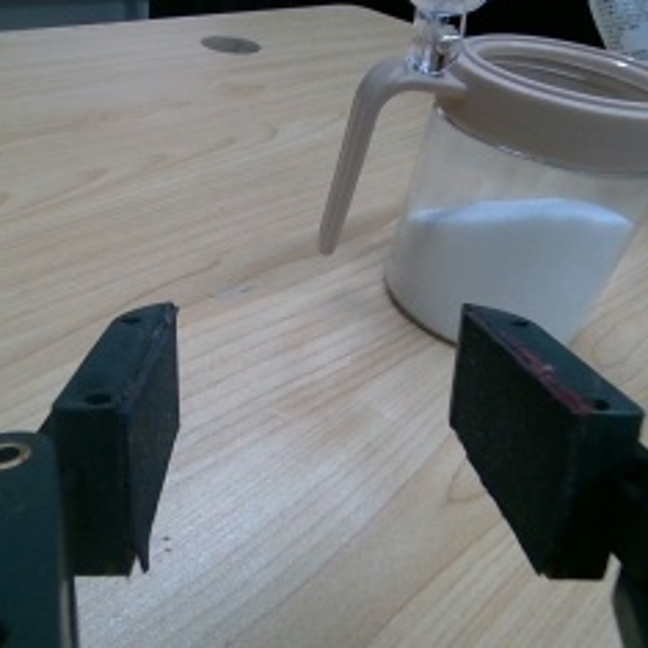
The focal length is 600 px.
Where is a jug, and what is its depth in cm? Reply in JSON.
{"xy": [566, 122], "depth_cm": 16.4}
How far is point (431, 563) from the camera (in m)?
0.151
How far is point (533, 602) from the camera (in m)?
0.146
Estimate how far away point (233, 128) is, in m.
0.356
